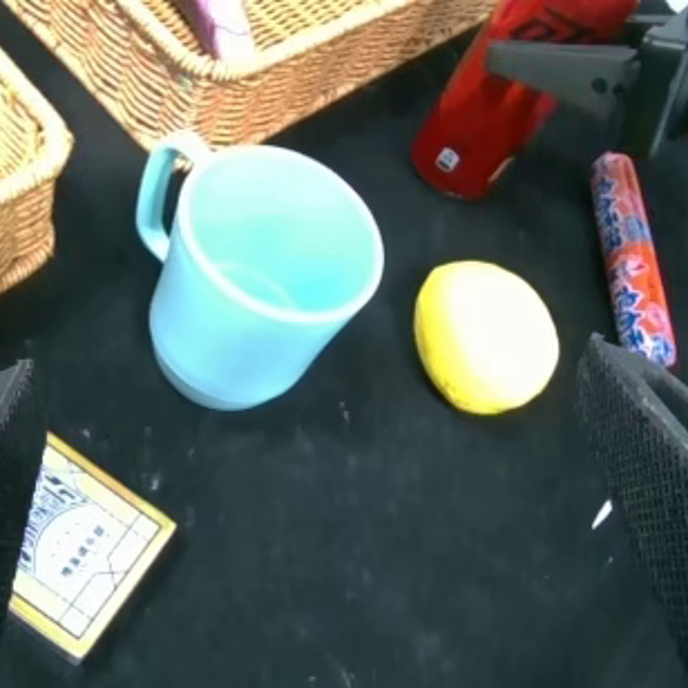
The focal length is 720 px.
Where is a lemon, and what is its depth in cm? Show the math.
Position in the image: (485, 338)
Edge pixels: (485, 264), (485, 412)
Span in the image = 412 - 264 = 148 px
Real span ~ 7.2 cm
Distance from the camera = focal length * real span / span in the image = 720 * 7.2 / 148 = 35.0 cm
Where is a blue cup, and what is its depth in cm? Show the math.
Position in the image: (269, 253)
Edge pixels: (259, 146), (259, 403)
Span in the image = 403 - 146 = 257 px
Real span ~ 10.6 cm
Distance from the camera = focal length * real span / span in the image = 720 * 10.6 / 257 = 29.7 cm
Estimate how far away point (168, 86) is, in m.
0.351
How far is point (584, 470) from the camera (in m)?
0.378
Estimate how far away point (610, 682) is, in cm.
32.7
